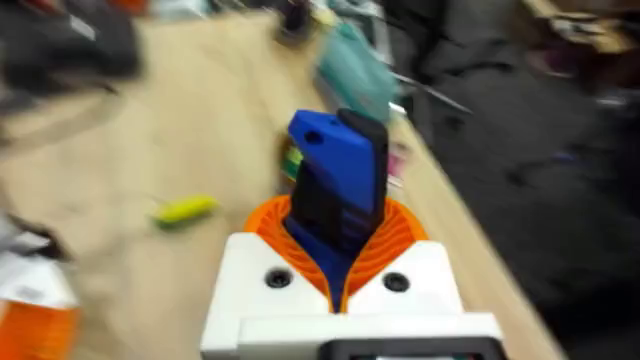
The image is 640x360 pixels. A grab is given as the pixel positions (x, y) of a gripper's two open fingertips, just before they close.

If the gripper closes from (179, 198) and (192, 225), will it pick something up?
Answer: Yes

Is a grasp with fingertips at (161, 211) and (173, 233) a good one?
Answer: Yes

